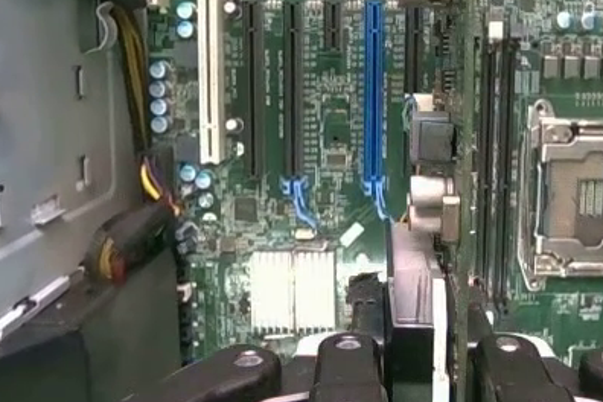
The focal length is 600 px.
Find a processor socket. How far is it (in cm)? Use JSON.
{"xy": [590, 192], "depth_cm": 31.5}
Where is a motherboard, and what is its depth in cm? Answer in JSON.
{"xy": [576, 93], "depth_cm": 31.1}
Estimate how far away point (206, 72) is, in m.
0.29
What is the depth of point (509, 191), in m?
0.31
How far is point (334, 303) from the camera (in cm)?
31.7
